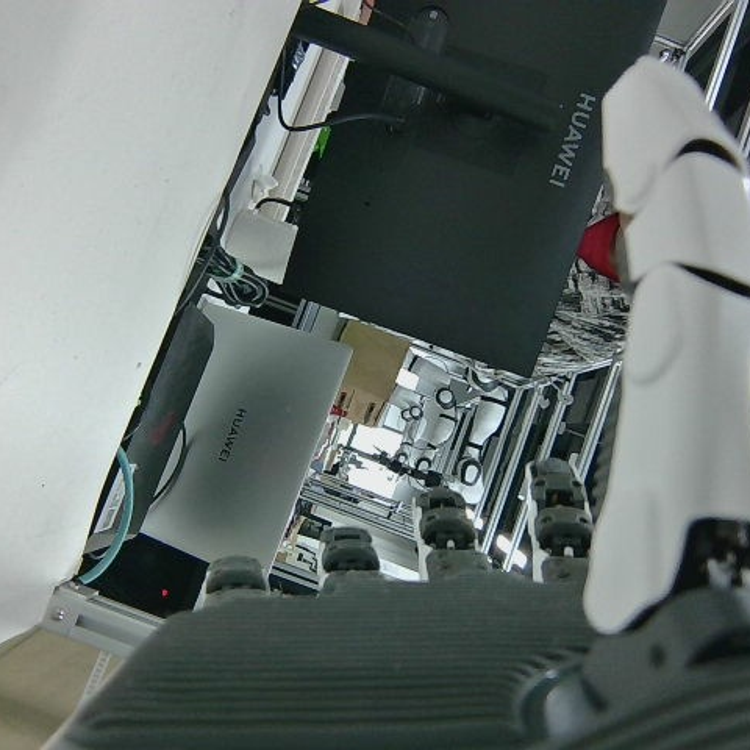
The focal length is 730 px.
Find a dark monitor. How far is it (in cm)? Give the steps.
Position in the image: (444, 217)
Edge pixels: (343, 100), (596, 190)
Apparent size = √((596 − 343)² + (190 − 100)²) = 269 px
Physical size ≈ 30.8 cm
Depth = focal length × physical size / apparent size = 730 × 30.8 / 269 = 83.6 cm
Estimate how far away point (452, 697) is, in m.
0.086
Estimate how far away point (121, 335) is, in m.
0.503
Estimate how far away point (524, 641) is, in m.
0.095
